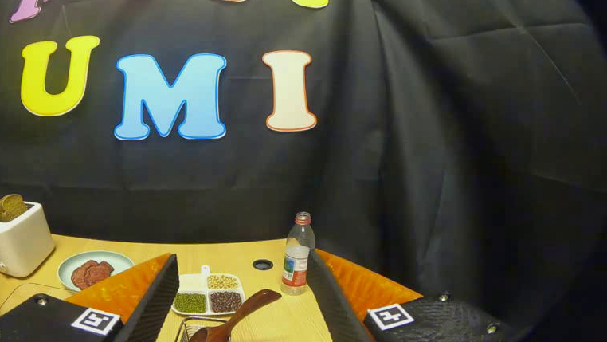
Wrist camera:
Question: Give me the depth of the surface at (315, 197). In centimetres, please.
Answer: Approx. 89.2 centimetres

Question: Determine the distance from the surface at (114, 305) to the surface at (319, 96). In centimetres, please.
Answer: Approx. 86.3 centimetres

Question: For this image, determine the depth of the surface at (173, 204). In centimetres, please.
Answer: Approx. 70.6 centimetres

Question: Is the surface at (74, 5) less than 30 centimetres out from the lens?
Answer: No

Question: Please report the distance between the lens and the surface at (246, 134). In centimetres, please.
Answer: Approx. 76.5 centimetres

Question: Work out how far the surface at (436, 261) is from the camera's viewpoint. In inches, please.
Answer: Approx. 24.5 inches

